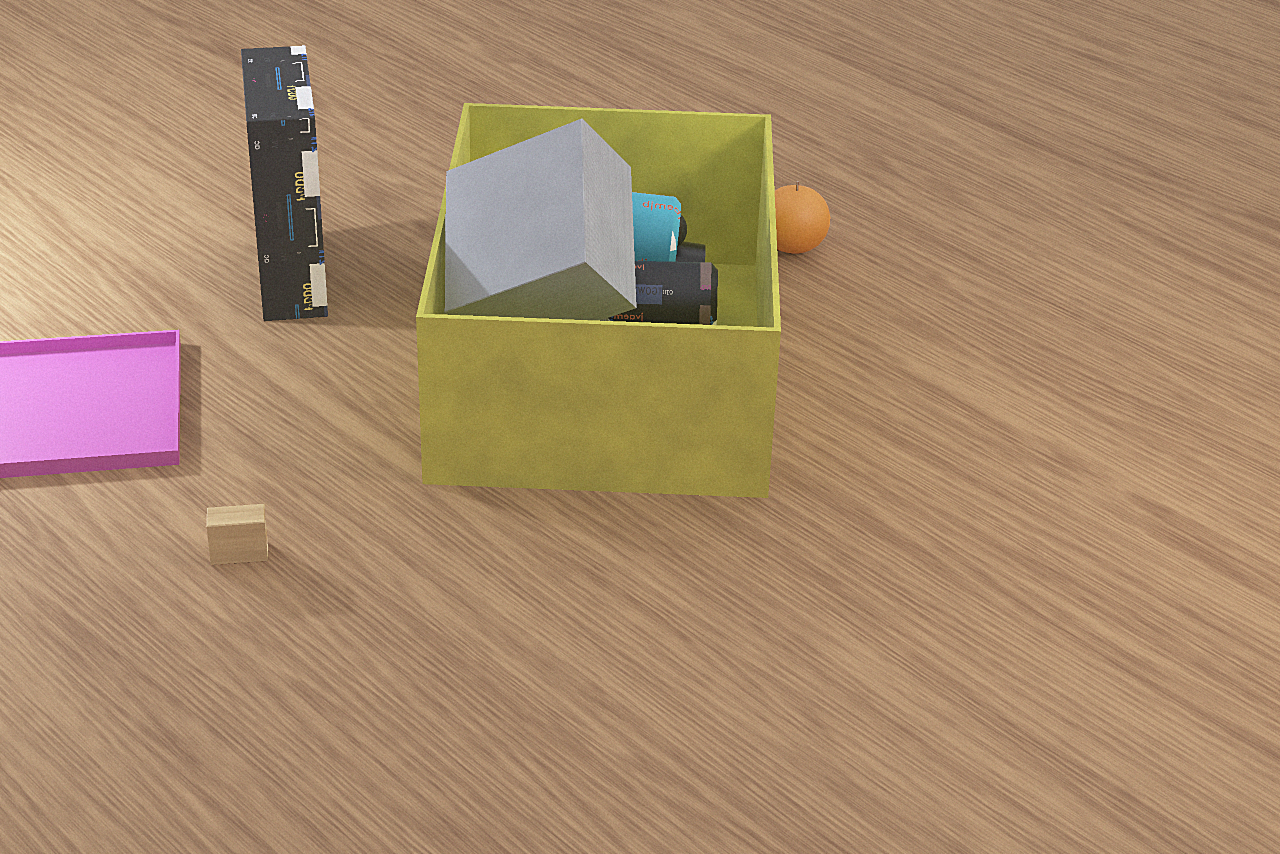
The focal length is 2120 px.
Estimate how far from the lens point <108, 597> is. 5.6 feet.
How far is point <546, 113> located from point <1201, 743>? 2.9 feet.
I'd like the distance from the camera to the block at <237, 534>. 5.7 feet.
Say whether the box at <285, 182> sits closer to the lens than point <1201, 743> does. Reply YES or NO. NO.
